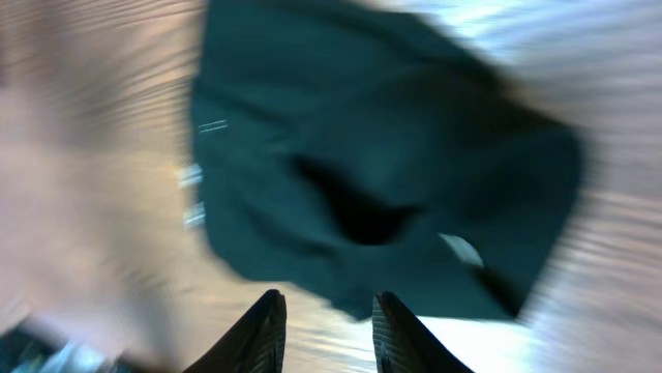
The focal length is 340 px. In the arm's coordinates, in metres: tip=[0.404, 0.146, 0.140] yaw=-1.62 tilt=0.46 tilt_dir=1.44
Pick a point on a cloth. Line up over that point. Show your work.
Cloth: at (370, 151)
Where the gripper would land: (430, 160)
Error right in the picture ≈ -0.041 m
Error up in the picture ≈ 0.001 m
Picture right, in the arm's axes = (cos(yaw), sin(yaw)) = (cos(-1.62), sin(-1.62)) = (-0.049, -0.999)
Picture up, in the arm's axes = (-sin(yaw), cos(yaw)) = (0.999, -0.049)
Move = error right × picture right + error up × picture up = -0.041 × (-0.049, -0.999) + 0.001 × (0.999, -0.049) = (0.003, 0.041) m
Target = tip + move = (0.404, 0.146) + (0.003, 0.041) = (0.407, 0.187) m
Length of the move = √(0.003² + 0.041²) = 0.041 m
Lined up before moving (within 0.02 m)? 0.041 ≥ 0.02, so no
